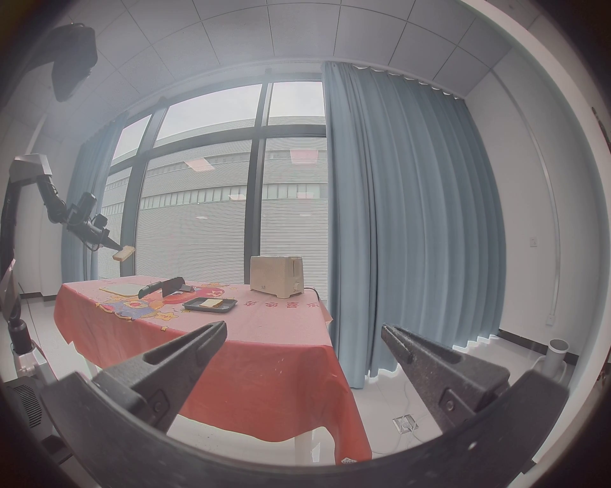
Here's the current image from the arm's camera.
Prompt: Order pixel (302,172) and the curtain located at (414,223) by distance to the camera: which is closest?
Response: The curtain located at (414,223)

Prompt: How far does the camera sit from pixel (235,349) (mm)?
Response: ~280 millimetres

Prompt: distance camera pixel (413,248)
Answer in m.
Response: ~1.058 metres

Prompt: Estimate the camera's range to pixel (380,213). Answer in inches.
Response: ~40.4 inches

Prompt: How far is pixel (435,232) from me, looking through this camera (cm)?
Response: ~106.5 centimetres

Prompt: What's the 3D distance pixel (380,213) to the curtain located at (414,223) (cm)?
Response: ~28.7 centimetres

